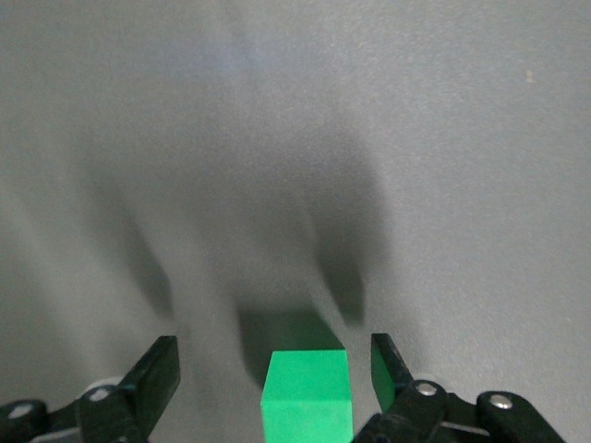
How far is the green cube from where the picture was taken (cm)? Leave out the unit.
13.3
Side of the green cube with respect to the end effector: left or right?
right
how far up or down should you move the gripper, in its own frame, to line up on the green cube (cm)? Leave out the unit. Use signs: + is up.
-0.3
